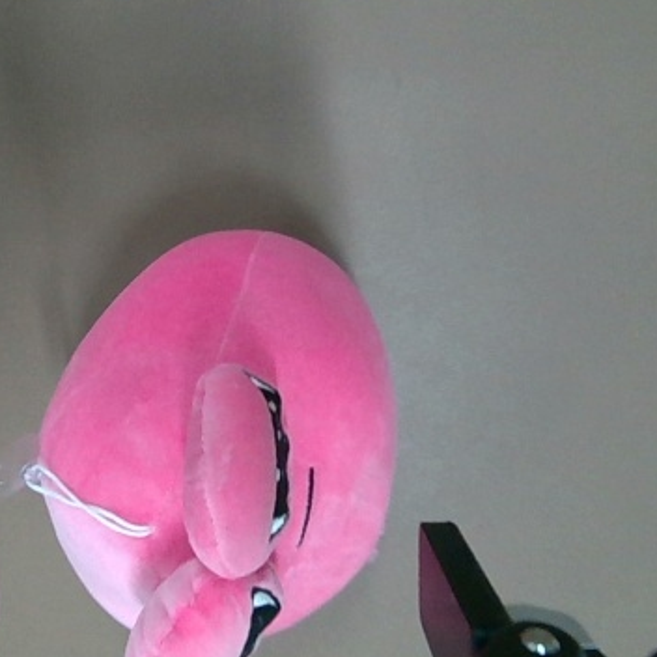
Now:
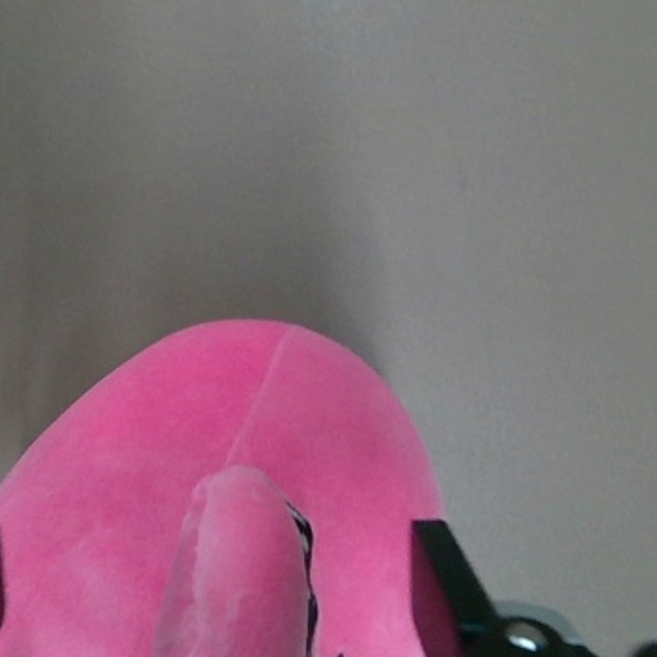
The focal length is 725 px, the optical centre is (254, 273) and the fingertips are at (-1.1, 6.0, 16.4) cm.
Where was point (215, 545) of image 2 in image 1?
[213, 419]
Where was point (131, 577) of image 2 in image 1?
[164, 436]
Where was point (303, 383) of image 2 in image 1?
[271, 288]
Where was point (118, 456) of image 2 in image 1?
[143, 356]
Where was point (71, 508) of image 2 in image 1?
[117, 395]
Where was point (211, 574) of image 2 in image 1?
[211, 437]
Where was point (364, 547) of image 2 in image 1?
[322, 398]
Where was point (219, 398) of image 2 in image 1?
[209, 306]
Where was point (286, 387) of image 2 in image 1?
[258, 293]
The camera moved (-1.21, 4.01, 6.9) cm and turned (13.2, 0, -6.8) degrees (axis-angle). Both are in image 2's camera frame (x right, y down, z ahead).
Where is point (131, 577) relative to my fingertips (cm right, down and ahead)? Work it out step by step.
In image 1: (164, 436)
Lens distortion: small
Corrected for the turn = (164, 436) rotated by (-13.2, 0, 6.8) degrees = (126, 611)
Disparity in y = 611 - 577 = 34 px
Pixels from centre = 611 - 273 = 338 px
Depth = (focal length * move down - pixels from centre * move ahead) / disparity = (725 * 4.01 - 338 * 6.9) / 34 = (2907.25 - 2332.2) / 34 = 575.05 / 34 = 16.9 cm
Right of the camera = (x - centre x) * depth / focal length = (131 - 254) * 16.9 / 725 = -2.9 cm
Down from the camera = (y - centre y) * depth / focal length = (577 - 273) * 16.9 / 725 = 7.1 cm
From the fingertips = (right, down, depth) - fingertips = (-2.9, 7.1, 16.9) - (-1.1, 6.0, 16.4) = (-1.8, 1.1, 0.5) cm
Between the fingers? maybe
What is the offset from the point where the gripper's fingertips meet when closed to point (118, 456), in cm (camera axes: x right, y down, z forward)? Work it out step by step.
In image 1: (143, 356)
Lens distortion: small
Corrected for the turn = (143, 356) rotated by (-13.2, 0, 6.8) degrees = (117, 518)
Disparity in y = 518 - 456 = 62 px
Pixels from centre = 518 - 273 = 245 px
Depth = (focal length * move down - pixels from centre * move ahead) / disparity = (725 * 4.01 - 245 * 6.9) / 62 = (2907.25 - 1690.5) / 62 = 1216.75 / 62 = 19.6 cm
Right of the camera = (x - centre x) * depth / focal length = (118 - 254) * 19.6 / 725 = -3.7 cm
Down from the camera = (y - centre y) * depth / focal length = (456 - 273) * 19.6 / 725 = 4.9 cm
From the fingertips = (right, down, depth) - fingertips = (-3.7, 4.9, 19.6) - (-1.1, 6.0, 16.4) = (-2.6, -1.1, 3.2) cm
Between the fingers? no
